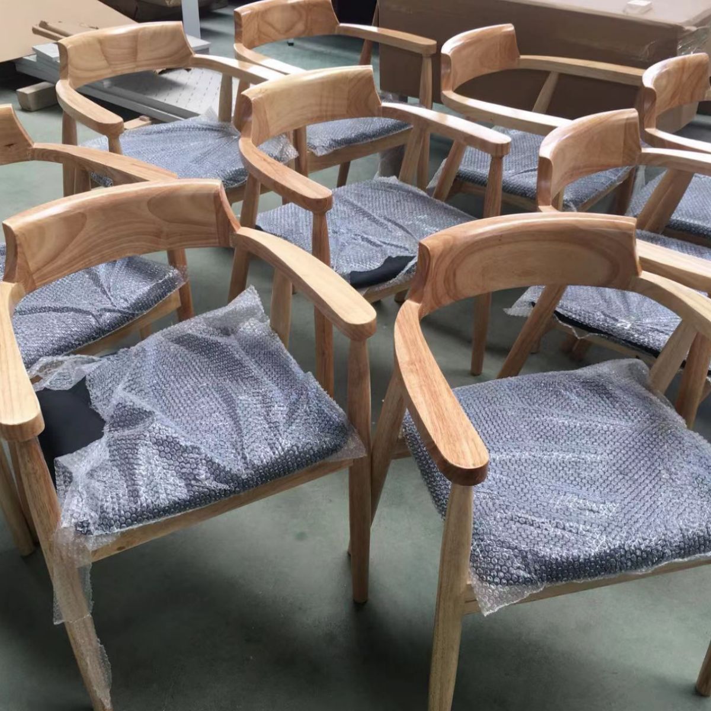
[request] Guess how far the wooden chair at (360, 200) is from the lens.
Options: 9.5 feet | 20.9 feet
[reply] 9.5 feet
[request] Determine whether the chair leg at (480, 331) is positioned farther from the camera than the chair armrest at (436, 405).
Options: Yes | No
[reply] Yes
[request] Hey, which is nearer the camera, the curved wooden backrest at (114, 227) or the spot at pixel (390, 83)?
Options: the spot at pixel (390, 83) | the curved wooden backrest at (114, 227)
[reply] the curved wooden backrest at (114, 227)
